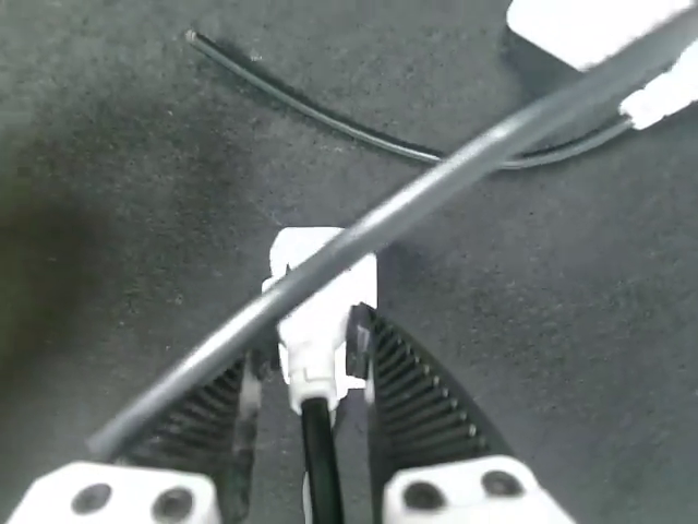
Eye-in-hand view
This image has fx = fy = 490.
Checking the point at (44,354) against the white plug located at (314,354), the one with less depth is the white plug located at (314,354).
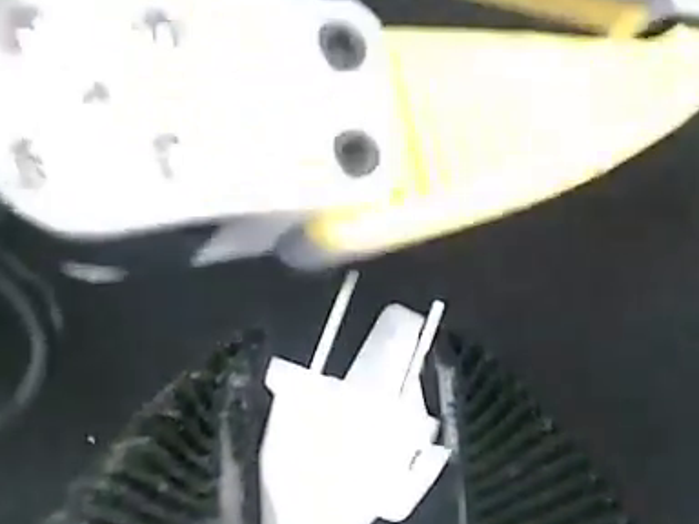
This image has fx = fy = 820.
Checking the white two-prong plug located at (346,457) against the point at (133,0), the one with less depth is the point at (133,0).
